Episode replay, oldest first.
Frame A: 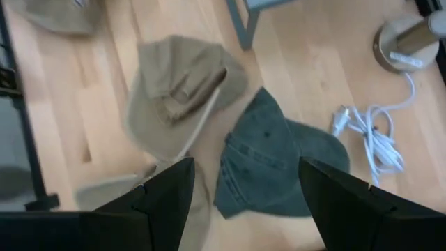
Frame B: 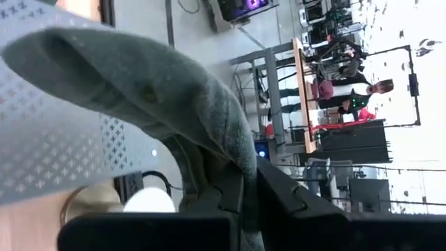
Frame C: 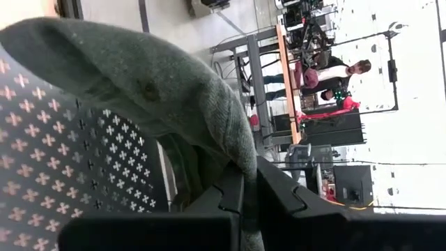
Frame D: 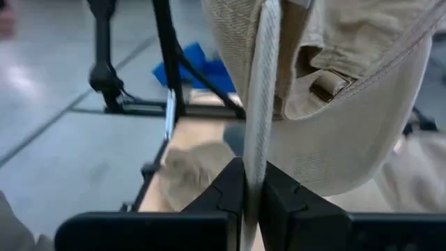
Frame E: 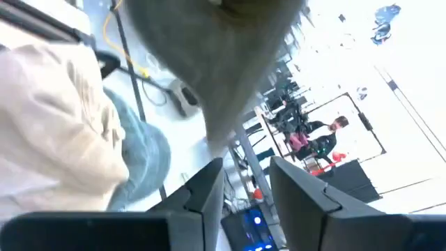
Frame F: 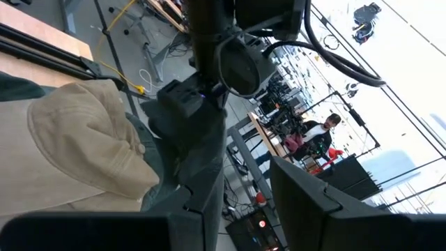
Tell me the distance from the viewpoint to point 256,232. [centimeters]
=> About 232.4 cm
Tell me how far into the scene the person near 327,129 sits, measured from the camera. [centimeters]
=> About 313.9 cm
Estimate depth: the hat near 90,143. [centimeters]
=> About 22.4 cm
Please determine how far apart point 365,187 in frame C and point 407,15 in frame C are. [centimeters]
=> About 355.6 cm
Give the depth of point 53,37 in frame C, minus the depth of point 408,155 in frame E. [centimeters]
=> -261.5 cm
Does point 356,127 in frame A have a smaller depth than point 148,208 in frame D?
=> Yes
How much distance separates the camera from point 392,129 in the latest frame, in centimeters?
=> About 289.8 cm
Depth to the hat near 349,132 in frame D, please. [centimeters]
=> About 16.5 cm
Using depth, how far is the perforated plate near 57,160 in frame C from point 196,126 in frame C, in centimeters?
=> About 12.2 cm
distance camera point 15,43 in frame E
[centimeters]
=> About 46.3 cm
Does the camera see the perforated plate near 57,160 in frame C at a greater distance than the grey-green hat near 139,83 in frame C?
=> Yes
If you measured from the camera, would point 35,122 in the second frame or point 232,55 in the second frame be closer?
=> Point 35,122 in the second frame
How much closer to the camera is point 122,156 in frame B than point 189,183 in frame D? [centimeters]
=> 22.7 cm
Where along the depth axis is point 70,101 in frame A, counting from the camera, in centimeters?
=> About 40.0 cm
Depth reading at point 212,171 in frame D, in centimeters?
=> About 58.7 cm
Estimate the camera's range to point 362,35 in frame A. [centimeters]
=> About 39.4 cm
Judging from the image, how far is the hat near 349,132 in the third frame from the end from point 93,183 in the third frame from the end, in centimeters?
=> About 173.3 cm
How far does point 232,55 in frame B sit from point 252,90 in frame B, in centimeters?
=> About 54.0 cm
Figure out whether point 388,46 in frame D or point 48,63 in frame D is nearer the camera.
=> Point 388,46 in frame D
